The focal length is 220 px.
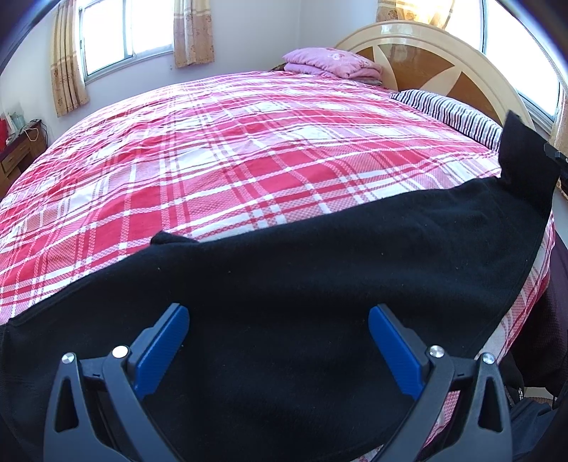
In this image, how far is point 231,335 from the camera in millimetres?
101

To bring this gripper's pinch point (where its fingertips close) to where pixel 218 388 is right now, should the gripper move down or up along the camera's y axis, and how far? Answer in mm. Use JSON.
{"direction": "down", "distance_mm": 35}

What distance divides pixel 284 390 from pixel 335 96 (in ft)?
2.264

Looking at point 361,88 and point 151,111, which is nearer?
point 151,111

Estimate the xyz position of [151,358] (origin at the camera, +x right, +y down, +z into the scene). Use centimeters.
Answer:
(-4.8, 4.4, 6.4)

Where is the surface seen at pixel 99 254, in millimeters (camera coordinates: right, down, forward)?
(-146, 10, 134)

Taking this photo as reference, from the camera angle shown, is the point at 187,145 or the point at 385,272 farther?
the point at 187,145

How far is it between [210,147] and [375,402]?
0.300m

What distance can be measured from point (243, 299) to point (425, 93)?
3.390 feet

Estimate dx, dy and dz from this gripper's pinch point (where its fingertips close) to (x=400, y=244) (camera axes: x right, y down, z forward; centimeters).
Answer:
(8.9, -3.3, 0.7)

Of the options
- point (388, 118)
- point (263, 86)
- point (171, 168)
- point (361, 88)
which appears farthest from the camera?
point (361, 88)

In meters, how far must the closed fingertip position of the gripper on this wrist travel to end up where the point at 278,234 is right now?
0.040

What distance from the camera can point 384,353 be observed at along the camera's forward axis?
81mm

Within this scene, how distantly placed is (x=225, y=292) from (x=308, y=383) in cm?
6.4

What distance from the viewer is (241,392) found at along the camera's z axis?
84 mm

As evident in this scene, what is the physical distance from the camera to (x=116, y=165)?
23.0 centimetres

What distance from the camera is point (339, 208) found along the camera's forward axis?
0.178 metres

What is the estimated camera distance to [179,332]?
9.1 cm

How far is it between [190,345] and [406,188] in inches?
9.41

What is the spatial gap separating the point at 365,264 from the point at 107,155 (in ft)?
1.291

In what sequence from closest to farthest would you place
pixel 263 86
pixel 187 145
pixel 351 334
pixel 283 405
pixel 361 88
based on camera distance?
1. pixel 283 405
2. pixel 351 334
3. pixel 187 145
4. pixel 263 86
5. pixel 361 88

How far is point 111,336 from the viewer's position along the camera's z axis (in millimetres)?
88

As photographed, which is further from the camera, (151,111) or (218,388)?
(151,111)

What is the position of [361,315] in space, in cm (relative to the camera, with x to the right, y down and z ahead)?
(4.7, 4.1, 10.9)

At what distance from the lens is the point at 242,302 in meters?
0.110

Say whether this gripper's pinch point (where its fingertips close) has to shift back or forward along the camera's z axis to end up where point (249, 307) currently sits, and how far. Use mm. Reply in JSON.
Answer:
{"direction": "back", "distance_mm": 21}

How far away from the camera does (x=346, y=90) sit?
0.629m
